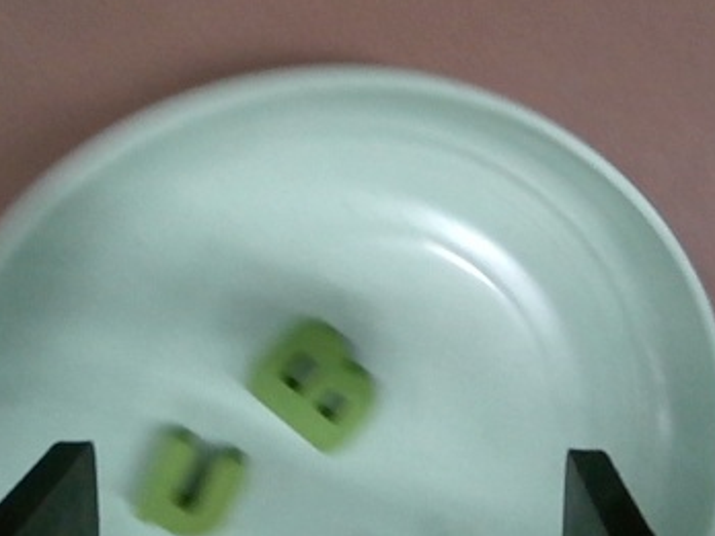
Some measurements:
How far does the small green letter near (309, 383) sit to either side of the jaws? Report lengths in cm. Leave out the unit. Count right as positive. -> -0.8
How far must the end effector travel sideways and vertically to aim directly at the green plate near (520, 309)? Report lengths in cm. Leave out the unit. Positive means right and up. -> [4.7, 2.6]
vertical offset, wrist-cam image, gripper line to the small green letter near (309, 383)
Report lengths in cm. Leave out the unit. Positive means up. -> 1.0
